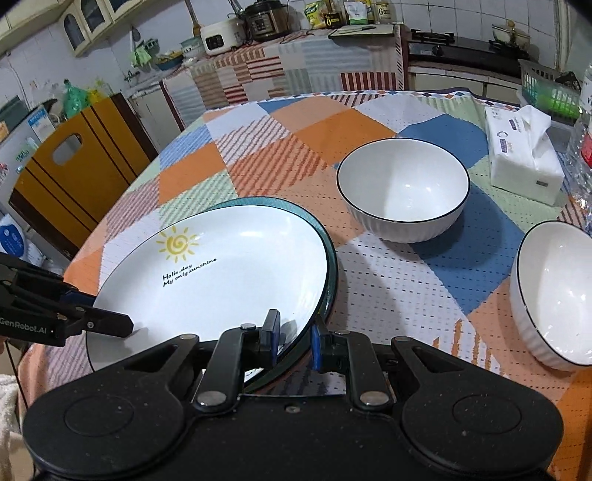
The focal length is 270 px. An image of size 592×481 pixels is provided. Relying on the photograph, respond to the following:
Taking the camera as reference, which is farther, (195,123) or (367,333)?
(195,123)

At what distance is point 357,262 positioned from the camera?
0.252m

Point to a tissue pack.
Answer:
(522,155)

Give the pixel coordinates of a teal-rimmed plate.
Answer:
[326, 237]

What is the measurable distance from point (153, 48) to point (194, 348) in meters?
2.350

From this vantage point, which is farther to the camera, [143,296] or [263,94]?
[263,94]

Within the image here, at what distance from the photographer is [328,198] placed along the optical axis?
12.30 inches

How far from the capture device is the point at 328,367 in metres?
0.096

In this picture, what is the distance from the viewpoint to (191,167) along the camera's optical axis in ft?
1.488

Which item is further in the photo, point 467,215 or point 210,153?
point 210,153

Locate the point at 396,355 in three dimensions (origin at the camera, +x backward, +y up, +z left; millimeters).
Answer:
(-83, -32, -35)

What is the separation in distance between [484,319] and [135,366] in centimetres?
23.6

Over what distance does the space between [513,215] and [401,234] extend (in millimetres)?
160

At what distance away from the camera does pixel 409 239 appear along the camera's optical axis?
0.685ft

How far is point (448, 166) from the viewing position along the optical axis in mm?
220

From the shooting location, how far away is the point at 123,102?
557 millimetres

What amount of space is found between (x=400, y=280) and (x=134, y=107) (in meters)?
2.104

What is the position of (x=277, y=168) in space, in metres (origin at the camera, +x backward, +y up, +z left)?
(-0.376, 0.126, 0.020)

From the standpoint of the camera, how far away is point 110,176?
0.600 meters
